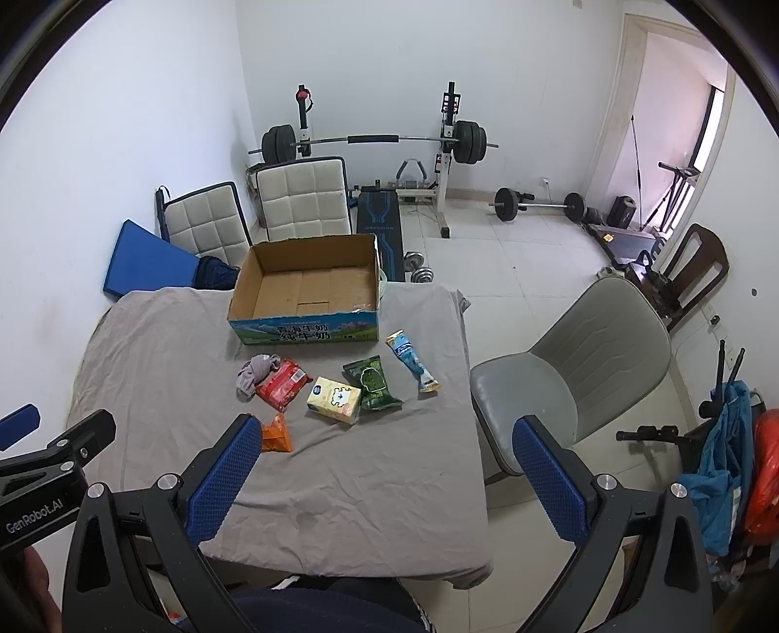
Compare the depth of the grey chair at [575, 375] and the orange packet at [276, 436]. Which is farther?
The grey chair is the more distant one.

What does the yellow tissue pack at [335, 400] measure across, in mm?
72 millimetres

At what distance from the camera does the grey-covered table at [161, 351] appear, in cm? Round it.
About 64 centimetres from the camera.

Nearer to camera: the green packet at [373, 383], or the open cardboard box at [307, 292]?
That would be the green packet.

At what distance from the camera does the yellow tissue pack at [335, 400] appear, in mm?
Roughly 557 millimetres from the viewpoint.

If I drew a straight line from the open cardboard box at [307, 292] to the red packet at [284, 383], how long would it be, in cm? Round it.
Best guess: 27 centimetres.

